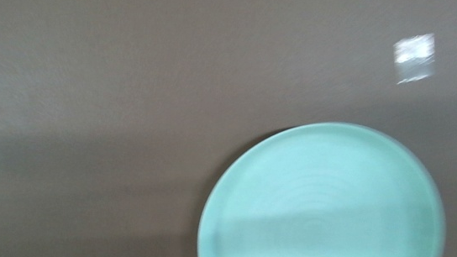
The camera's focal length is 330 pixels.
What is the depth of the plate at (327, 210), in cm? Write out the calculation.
Physical size ≈ 19.8 cm
Edges: (198, 251), (443, 218)
Size in the image = sqrt((443 - 198)^2 + (251 - 218)^2) = 247 px
Distance from the camera = focal length * physical size / size in the image = 330 * 19.8 / 247 = 26.5 cm
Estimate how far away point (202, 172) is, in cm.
25.0
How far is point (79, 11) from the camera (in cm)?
22.5
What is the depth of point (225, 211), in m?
0.254
